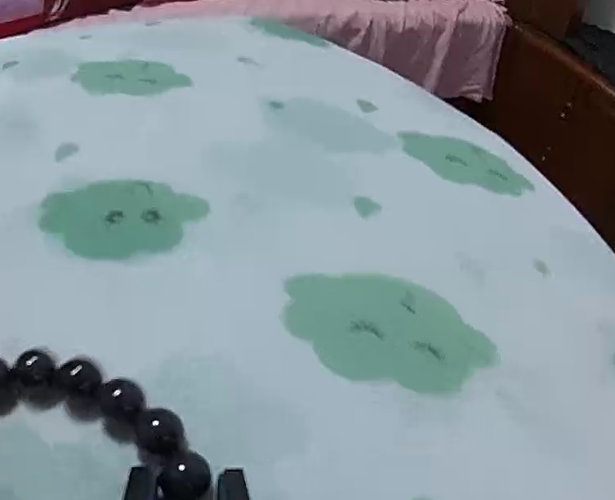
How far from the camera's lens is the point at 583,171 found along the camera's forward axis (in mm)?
1232

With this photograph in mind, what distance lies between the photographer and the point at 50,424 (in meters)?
0.118

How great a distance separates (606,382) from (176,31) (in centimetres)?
30.9

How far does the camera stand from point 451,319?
0.168 m

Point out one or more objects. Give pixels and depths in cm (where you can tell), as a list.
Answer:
- purple bead bracelet (34,369)
- cloud-print tablecloth (279,194): 20.0 cm

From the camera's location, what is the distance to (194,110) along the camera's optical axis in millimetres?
237

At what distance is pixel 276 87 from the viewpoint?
0.264 metres

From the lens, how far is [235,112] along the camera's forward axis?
0.241 metres

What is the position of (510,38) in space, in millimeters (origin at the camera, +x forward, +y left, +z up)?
(1292, -618, 631)

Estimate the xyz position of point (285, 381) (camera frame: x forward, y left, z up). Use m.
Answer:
(0.141, 0.006, -0.038)

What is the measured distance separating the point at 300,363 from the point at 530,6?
156.4cm

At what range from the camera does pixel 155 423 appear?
0.117 metres

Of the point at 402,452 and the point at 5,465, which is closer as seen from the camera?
the point at 5,465

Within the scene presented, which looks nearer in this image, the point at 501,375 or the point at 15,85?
the point at 501,375

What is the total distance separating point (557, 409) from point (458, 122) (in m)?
0.177

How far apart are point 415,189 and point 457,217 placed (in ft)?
0.073

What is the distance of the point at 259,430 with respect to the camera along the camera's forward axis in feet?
0.421

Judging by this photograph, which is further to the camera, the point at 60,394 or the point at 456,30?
the point at 456,30
